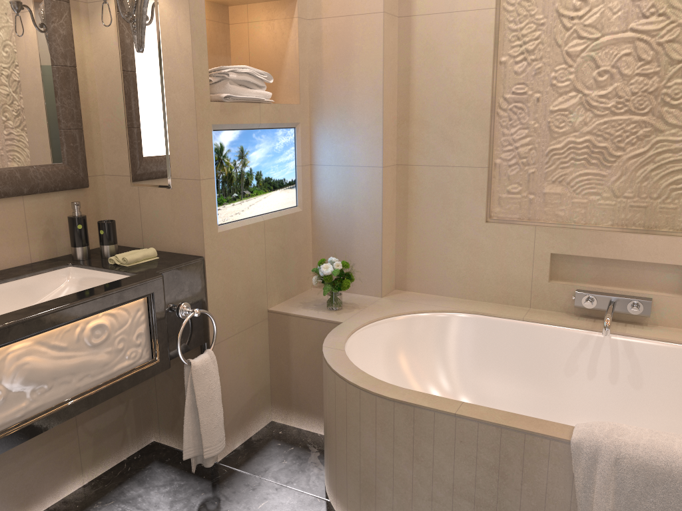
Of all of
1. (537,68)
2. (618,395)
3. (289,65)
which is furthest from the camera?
(289,65)

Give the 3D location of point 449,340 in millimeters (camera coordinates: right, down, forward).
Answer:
(465, 367, 2536)

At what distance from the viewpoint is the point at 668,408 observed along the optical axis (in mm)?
2152

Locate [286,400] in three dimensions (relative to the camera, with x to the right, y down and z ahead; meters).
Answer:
(-0.24, 0.65, 2.63)

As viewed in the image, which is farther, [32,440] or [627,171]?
[627,171]

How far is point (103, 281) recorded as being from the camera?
202 cm

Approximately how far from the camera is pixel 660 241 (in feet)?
7.46

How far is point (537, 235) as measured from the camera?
2488 millimetres

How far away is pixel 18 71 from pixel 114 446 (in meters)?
1.44

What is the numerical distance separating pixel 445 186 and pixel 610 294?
816 millimetres

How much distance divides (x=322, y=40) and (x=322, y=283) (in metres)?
1.07

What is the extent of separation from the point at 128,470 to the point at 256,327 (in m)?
0.75

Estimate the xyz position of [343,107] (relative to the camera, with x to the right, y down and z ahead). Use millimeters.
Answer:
(13, -659, 2628)

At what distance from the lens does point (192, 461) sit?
7.09 feet

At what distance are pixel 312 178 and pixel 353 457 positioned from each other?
1.35 m

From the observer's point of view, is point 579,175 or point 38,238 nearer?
point 38,238

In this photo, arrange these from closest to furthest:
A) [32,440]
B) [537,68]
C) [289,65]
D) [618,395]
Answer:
[32,440] < [618,395] < [537,68] < [289,65]

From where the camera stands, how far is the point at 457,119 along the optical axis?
255 centimetres

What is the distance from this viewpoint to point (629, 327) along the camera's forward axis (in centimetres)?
232

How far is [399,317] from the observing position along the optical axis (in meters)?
2.51

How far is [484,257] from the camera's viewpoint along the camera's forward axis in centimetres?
261

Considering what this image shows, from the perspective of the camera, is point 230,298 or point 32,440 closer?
point 32,440

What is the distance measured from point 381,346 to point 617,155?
120 centimetres
